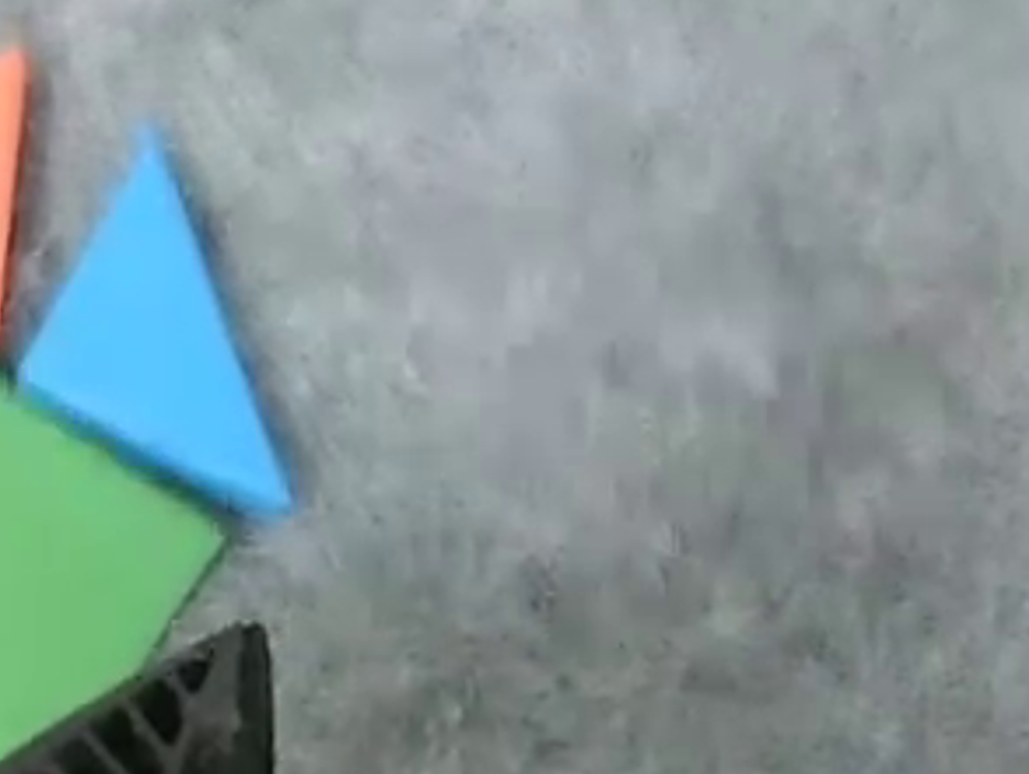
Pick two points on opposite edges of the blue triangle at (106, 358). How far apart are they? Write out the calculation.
Actual size ≈ 2.4 cm
Edges: (23, 387), (224, 317)
Apparent size = √((224 − 23)² + (387 − 317)²) = 213 px
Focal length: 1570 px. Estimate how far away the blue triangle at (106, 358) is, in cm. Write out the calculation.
Depth = focal length × actual size ÷ apparent size = 1570 × 2.4 ÷ 213 = 17.7 cm
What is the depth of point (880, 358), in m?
0.201
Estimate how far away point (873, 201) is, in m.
0.207
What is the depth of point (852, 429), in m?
0.199
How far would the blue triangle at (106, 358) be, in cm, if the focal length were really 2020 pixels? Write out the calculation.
Depth = focal length × actual size ÷ apparent size = 2020 × 2.4 ÷ 213 = 22.8 cm
